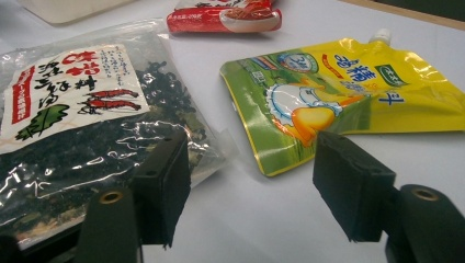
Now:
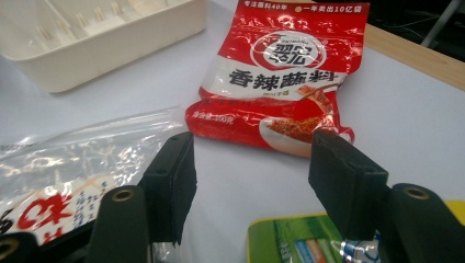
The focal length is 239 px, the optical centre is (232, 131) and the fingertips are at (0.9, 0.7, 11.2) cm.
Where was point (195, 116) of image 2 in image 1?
[174, 17]
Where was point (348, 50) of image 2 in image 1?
out of view
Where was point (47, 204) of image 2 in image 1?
[79, 55]
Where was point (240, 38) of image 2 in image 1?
out of view
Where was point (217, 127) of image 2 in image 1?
[190, 23]
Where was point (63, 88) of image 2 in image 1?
[65, 19]
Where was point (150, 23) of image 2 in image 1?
out of view
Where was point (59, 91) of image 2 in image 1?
[62, 22]
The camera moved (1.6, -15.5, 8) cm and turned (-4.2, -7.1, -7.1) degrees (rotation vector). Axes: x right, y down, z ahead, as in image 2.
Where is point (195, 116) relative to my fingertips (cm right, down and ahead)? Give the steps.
Same point in image 1: (174, 17)
Lens distortion: small
Without the rotation = (174, 17) rotated by (4.2, 7.1, 7.1) degrees = (219, -8)
Disparity in y = -8 − 116 = -124 px
Pixels from centre = -8 − 131 = -139 px
Depth = (focal length × move down − pixels from centre × move ahead) / disparity = (239 × (-15.5) − (-139) × 8) / (-124) = (-3704.5 − (-1112)) / (-124) = -2592.5 / (-124) = 20.9 cm
Right of the camera = (x − centre x) × depth / focal length = (195 − 232) × 20.9 / 239 = -3.2 cm
Down from the camera = (y − centre y) × depth / focal length = (116 − 131) × 20.9 / 239 = -1.3 cm
From the fingertips = (right, down, depth) − fingertips = (-3.2, -1.3, 20.9) − (0.9, 0.7, 11.2) = (-4.1, -2.0, 9.7) cm
Between the fingers? no
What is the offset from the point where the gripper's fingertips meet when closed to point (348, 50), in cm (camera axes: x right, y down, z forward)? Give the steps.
Same point in image 1: out of view, so can't triangulate
Depth ≈ 25.2 cm
Right of the camera = (x − centre x) × depth / focal length = (348 − 232) × 25.2 / 239 = 12.2 cm
Down from the camera = (y − centre y) × depth / focal length = (50 − 131) × 25.2 / 239 = -8.5 cm
From the fingertips = (right, down, depth) − fingertips = (12.2, -8.5, 25.2) − (0.9, 0.7, 11.2) = (11.3, -9.2, 14.0) cm
Between the fingers? no
